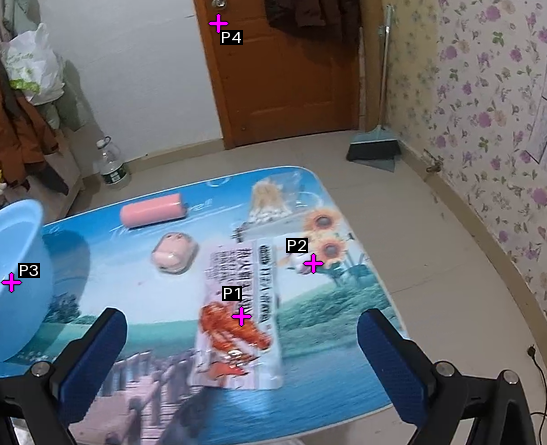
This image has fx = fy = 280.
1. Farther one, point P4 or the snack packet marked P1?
My answer is point P4.
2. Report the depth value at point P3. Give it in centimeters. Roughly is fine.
Somewhere near 16 centimeters.
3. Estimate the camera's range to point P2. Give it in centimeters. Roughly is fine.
Depth: 27 centimeters.
